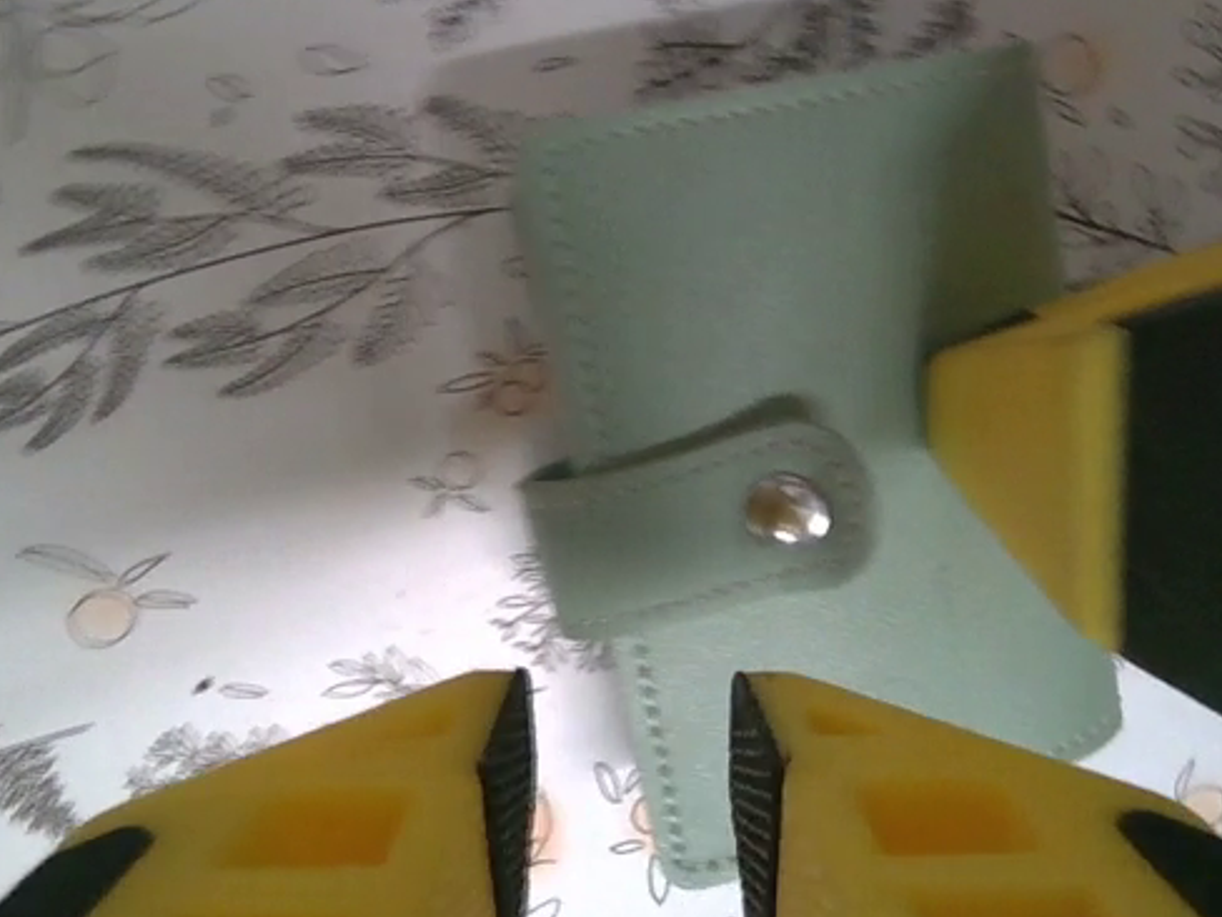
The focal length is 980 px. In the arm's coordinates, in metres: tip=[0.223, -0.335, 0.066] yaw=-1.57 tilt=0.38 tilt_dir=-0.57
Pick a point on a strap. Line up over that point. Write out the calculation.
Strap: pixel (709, 522)
Spot straight below the gripper: (576, 591)
Offset right in the image ≈ 0.017 m
Offset up in the image ≈ 0.009 m
Image right, in the arm's axes = (cos(yaw), sin(yaw)) = (cos(-1.57), sin(-1.57)) = (0.001, -1.000)
Image up, in the arm's axes = (-sin(yaw), cos(yaw)) = (1.000, 0.001)
Move = offset right × image right + offset up × image up = 0.017 × (0.001, -1.000) + 0.009 × (1.000, 0.001) = (0.009, -0.017) m
Target = tip + move = (0.223, -0.335) + (0.009, -0.017) = (0.232, -0.352) m
Length of the move = √(0.009² + (-0.017)²) = 0.019 m
Already lined up (within 0.02 m)? 0.019 < 0.02, so yes
